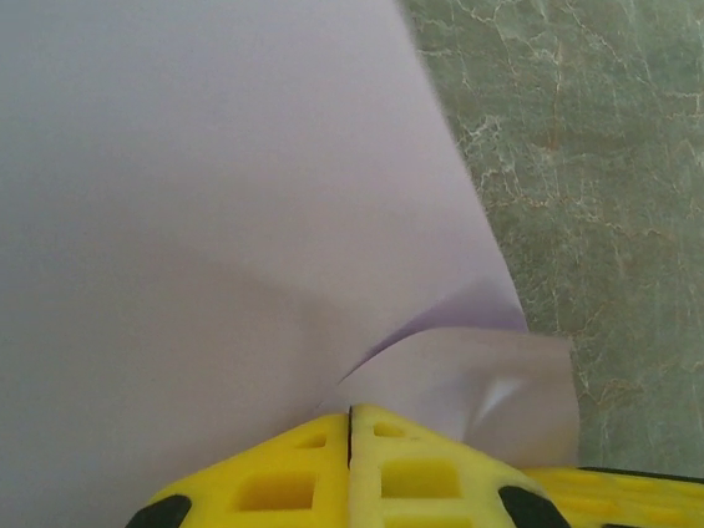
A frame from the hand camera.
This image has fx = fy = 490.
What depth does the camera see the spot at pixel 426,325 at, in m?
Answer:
0.112
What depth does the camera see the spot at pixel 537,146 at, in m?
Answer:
0.148
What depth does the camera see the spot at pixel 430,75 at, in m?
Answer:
0.122
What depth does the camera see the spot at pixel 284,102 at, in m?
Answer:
0.095
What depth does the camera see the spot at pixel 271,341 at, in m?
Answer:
0.089
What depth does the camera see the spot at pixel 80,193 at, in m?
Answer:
0.072
